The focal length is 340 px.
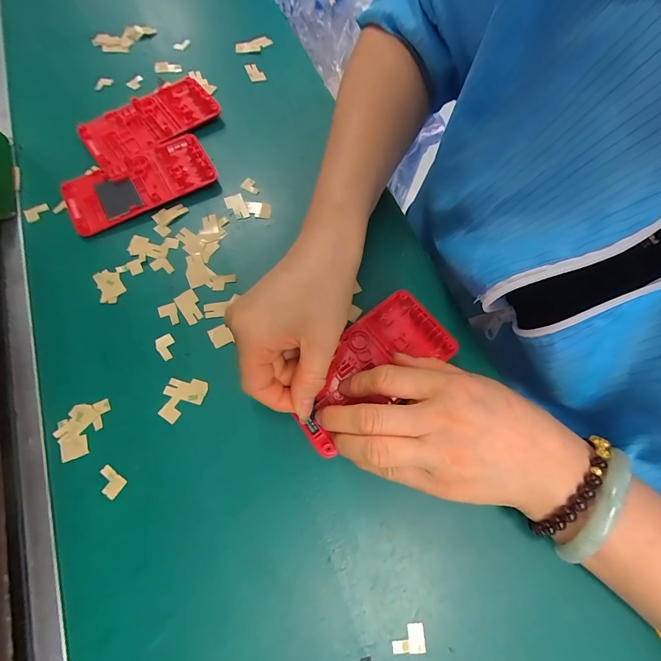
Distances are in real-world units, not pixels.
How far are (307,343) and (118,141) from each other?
28.2cm

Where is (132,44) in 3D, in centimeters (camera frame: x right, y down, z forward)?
(-22.1, -32.0, 37.6)

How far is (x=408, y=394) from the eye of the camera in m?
0.194

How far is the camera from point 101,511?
20.4 cm

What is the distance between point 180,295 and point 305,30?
69.8 cm

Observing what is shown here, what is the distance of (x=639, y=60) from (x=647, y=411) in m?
0.169

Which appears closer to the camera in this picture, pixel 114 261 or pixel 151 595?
pixel 151 595

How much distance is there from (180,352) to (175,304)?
0.039 metres

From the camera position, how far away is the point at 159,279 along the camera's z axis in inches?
10.49

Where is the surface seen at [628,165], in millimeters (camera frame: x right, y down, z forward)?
(130, -72, 146)

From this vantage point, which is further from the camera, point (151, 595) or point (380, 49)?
point (380, 49)

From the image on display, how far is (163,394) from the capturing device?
0.759 ft

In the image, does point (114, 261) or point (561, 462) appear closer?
point (561, 462)

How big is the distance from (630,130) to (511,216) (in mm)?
61

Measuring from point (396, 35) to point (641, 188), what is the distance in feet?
0.650

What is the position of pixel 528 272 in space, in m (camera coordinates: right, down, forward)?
(0.097, -0.028, 0.165)

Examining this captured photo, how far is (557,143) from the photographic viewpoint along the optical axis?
172 millimetres

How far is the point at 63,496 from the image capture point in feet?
0.676

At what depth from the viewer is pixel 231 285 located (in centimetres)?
26.5

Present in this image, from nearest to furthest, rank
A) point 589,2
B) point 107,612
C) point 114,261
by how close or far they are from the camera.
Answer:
point 589,2, point 107,612, point 114,261

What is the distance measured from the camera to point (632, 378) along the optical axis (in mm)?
184

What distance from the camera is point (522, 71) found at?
18.4 cm

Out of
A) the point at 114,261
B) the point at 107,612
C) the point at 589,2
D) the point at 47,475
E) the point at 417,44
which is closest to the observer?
the point at 589,2
